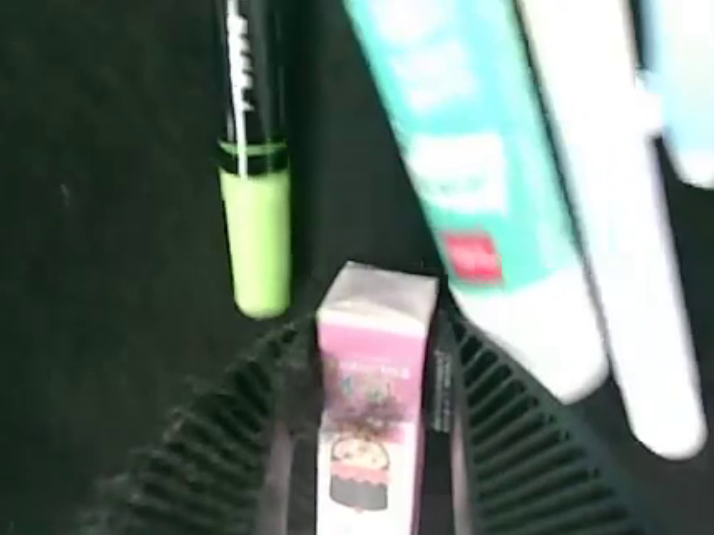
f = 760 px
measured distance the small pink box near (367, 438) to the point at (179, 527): 4.2 cm
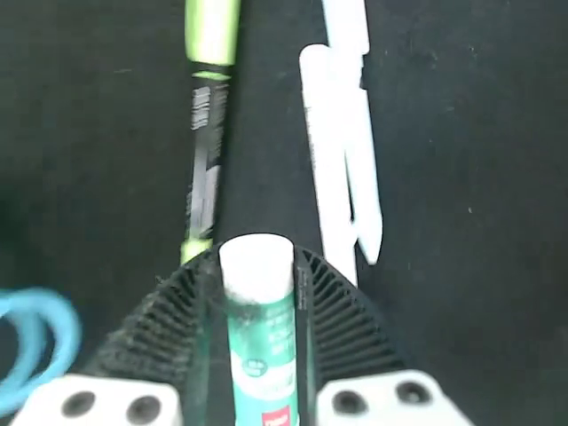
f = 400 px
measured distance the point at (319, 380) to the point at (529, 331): 16.4 cm
